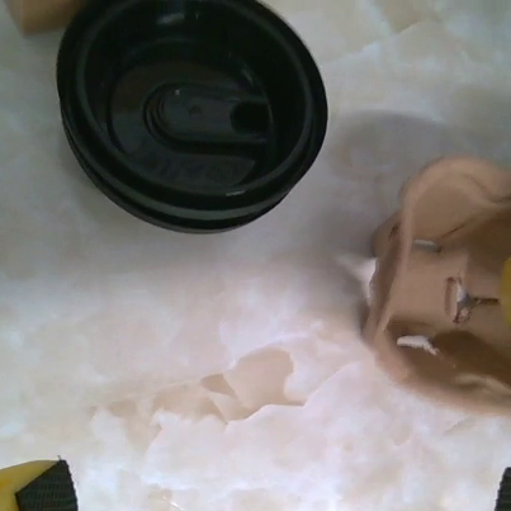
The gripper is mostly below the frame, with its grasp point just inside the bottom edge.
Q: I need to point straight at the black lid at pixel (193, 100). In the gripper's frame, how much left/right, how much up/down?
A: Left 3.4 centimeters / up 6.0 centimeters
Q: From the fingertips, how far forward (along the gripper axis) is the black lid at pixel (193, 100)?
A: About 12.7 centimeters
